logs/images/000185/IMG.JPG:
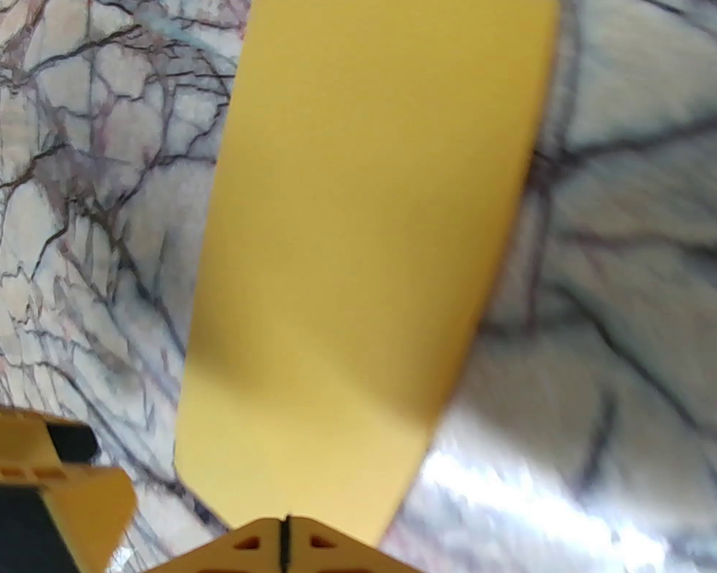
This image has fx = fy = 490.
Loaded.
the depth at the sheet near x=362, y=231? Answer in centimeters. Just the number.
12.5
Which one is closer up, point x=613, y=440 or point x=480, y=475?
point x=613, y=440
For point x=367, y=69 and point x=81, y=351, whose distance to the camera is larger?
point x=81, y=351
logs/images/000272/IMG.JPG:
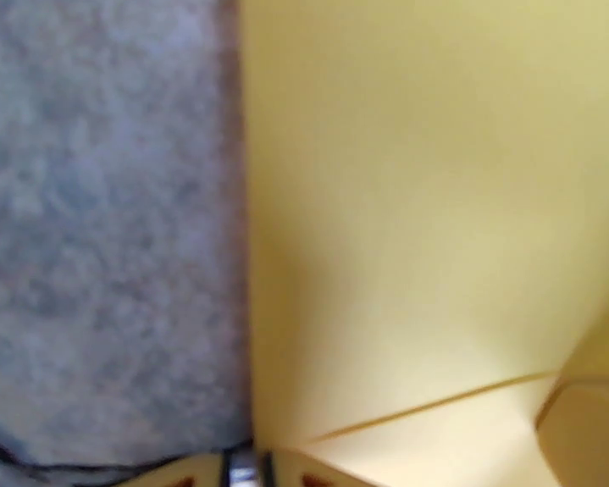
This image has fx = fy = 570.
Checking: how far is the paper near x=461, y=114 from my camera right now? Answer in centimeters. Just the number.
8.4
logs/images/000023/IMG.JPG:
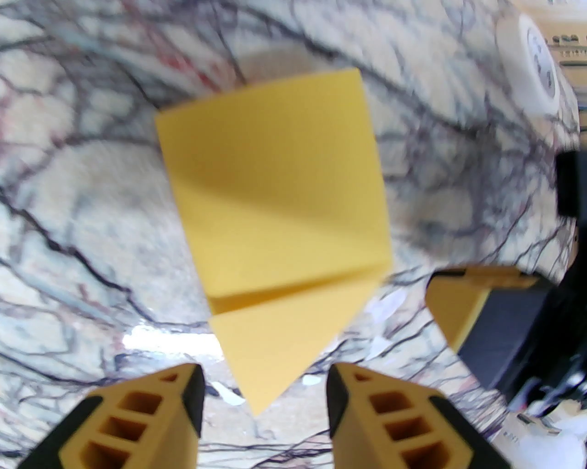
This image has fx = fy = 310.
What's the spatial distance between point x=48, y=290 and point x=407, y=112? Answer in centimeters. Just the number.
24.3
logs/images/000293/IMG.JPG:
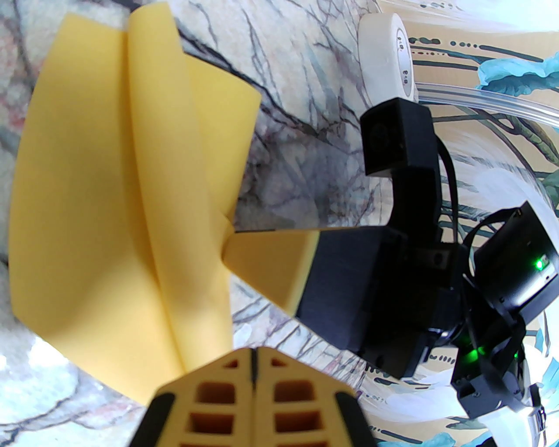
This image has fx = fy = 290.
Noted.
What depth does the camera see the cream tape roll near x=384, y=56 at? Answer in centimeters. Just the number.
21.9
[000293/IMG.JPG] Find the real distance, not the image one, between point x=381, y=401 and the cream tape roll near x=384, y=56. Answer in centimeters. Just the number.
79.6
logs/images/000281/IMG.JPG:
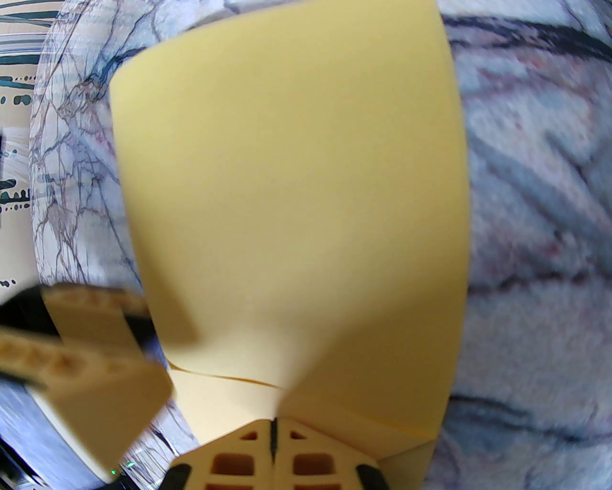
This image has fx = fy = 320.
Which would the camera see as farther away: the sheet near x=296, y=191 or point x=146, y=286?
point x=146, y=286
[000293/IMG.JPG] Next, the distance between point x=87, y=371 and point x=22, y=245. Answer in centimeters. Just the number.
5.8
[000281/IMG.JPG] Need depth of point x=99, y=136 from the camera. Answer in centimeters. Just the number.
15.0
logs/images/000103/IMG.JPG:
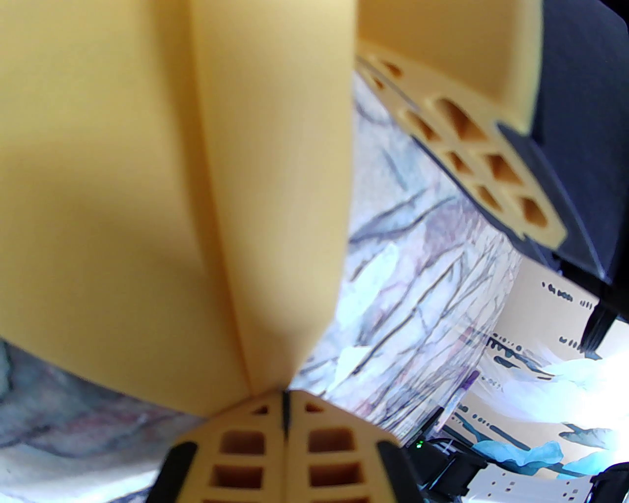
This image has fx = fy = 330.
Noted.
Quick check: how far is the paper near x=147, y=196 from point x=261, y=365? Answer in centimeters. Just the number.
5.2
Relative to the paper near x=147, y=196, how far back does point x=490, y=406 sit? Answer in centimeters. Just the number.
52.3
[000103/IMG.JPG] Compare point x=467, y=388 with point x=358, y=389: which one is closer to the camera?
point x=358, y=389
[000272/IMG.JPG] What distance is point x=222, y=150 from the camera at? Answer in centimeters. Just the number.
7.2
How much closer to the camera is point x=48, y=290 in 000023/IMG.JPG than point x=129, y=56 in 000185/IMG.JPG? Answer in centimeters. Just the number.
4.3
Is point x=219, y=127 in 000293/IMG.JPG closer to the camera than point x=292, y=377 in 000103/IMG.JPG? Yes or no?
no
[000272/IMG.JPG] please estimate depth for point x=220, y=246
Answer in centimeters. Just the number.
7.7
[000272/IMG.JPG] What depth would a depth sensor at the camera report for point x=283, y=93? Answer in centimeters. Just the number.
7.1
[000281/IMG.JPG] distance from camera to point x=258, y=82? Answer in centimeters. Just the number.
6.8
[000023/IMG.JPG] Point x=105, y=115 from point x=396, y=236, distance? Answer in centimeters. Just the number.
18.5
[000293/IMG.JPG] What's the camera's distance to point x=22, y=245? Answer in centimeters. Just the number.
6.8
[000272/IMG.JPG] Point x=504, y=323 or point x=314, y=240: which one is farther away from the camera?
point x=504, y=323
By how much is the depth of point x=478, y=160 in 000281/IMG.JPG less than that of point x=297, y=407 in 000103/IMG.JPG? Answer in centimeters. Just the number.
3.0
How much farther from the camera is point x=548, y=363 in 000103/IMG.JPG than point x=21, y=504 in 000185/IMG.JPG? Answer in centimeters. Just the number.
36.7
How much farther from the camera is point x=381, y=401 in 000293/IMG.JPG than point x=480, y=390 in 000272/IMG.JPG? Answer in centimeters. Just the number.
49.9
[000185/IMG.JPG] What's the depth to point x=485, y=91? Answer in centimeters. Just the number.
10.2
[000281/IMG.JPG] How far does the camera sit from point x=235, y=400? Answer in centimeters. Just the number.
10.0
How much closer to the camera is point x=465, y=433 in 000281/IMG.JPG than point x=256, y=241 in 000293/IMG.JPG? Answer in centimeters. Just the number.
6.8
